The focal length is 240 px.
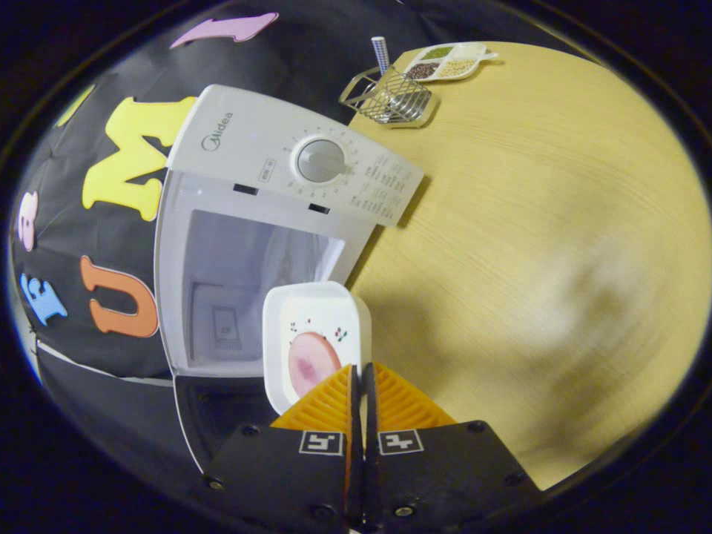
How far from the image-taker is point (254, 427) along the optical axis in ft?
0.201

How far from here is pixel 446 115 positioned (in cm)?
23.3

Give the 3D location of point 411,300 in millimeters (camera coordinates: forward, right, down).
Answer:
(231, 56, 38)

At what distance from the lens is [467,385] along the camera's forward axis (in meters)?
0.161

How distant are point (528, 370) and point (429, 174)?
0.794ft

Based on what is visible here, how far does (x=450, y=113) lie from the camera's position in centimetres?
22.9

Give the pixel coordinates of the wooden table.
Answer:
(544, 222)

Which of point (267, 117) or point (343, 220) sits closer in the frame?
point (267, 117)

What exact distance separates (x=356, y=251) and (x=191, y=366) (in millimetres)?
308

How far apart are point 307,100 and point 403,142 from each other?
31.7 cm

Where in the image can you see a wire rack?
[389, 101]

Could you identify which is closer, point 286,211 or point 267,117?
point 267,117

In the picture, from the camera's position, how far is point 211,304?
1.391 feet

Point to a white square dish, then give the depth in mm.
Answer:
[314,311], 199 mm

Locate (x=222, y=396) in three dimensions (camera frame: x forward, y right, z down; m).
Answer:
(0.261, -0.196, 0.214)

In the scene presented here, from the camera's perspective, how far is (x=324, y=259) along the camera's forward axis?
0.304 meters

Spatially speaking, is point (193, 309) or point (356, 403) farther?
point (193, 309)

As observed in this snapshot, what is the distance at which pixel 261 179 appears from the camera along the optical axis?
15.8 centimetres

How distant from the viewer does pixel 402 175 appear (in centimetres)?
21.4

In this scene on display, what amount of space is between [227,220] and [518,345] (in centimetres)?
47.4
